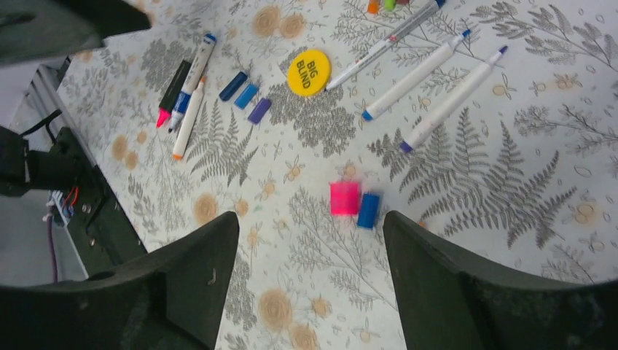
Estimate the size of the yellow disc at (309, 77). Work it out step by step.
Real span: about 5.0 cm
Endpoints: (309, 49), (309, 95)
Apparent span = 95 - 49 = 46 px
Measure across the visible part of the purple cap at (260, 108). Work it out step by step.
Real span: about 3.1 cm
Endpoints: (252, 122), (267, 99)
Apparent span = sqrt((267 - 252)^2 + (122 - 99)^2) = 27 px
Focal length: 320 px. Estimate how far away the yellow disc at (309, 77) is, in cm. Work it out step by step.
Depth = focal length * real span / apparent span = 320 * 5.0 / 46 = 34.8 cm
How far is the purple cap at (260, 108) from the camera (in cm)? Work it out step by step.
Depth = focal length * real span / apparent span = 320 * 3.1 / 27 = 36.7 cm
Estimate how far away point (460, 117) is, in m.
0.261
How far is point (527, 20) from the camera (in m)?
0.246
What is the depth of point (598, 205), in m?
0.214
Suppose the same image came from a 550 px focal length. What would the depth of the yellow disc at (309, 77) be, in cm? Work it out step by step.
Depth = focal length * real span / apparent span = 550 * 5.0 / 46 = 59.8 cm
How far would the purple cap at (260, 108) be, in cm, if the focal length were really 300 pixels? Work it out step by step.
Depth = focal length * real span / apparent span = 300 * 3.1 / 27 = 34.4 cm
